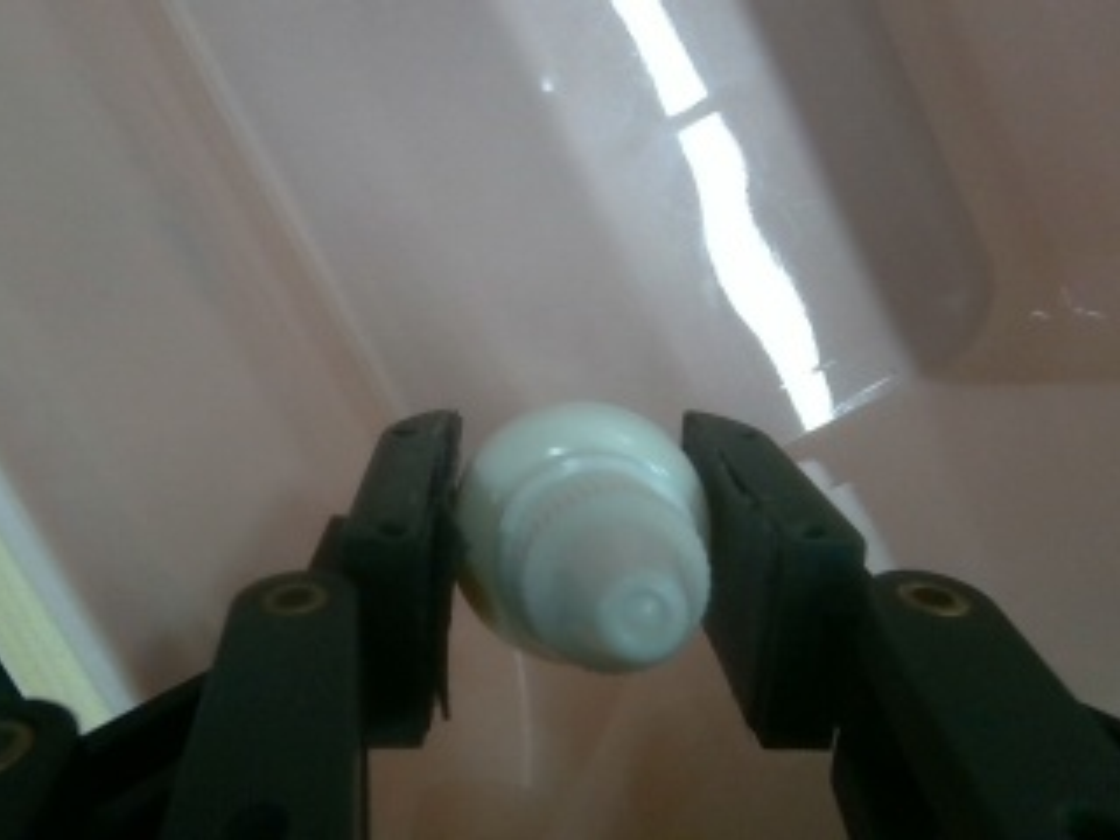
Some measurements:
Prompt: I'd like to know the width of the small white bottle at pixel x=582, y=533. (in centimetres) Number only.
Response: 2.6

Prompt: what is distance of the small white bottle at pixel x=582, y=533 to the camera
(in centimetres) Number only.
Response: 7.5

